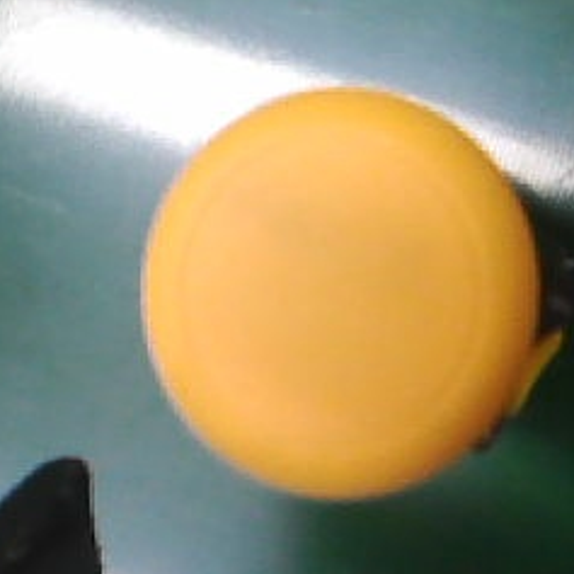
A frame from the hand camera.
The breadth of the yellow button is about 1.4 inches.
